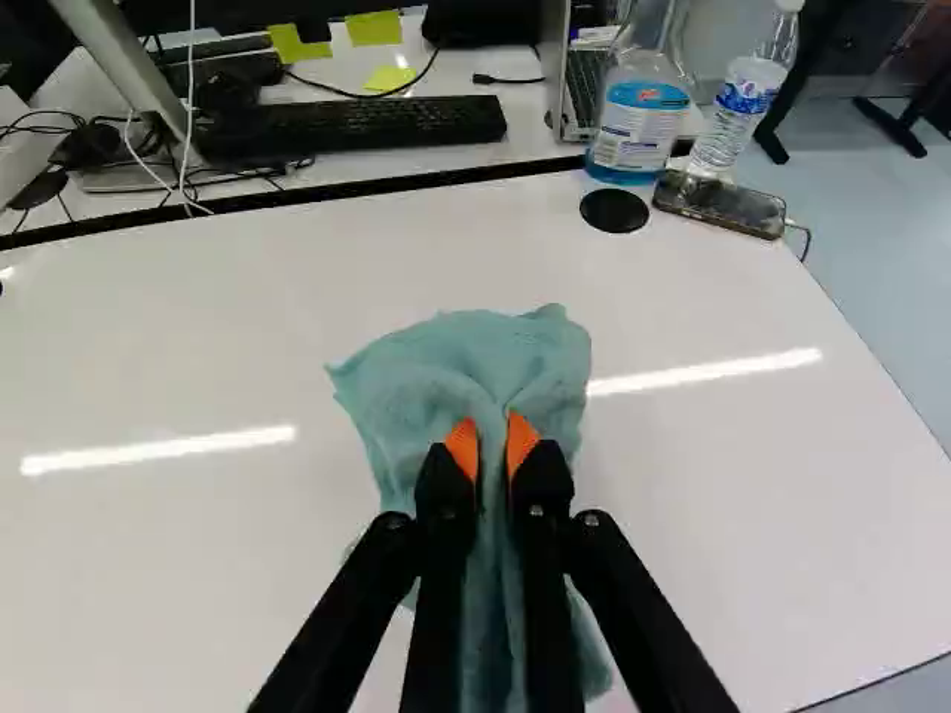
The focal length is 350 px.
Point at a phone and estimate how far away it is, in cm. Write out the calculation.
Position in the image: (719, 204)
Edges: (655, 184), (785, 221)
Apparent span = √((785 − 655)² + (221 − 184)²) = 135 px
Physical span ≈ 16.7 cm
Distance from the camera = focal length × physical span / apparent span = 350 × 16.7 / 135 = 43.3 cm
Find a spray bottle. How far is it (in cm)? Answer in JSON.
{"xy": [644, 106], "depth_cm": 40.8}
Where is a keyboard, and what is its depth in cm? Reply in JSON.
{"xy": [357, 131], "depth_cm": 51.2}
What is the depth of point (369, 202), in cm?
48.1
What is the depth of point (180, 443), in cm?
31.3
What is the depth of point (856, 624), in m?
0.246
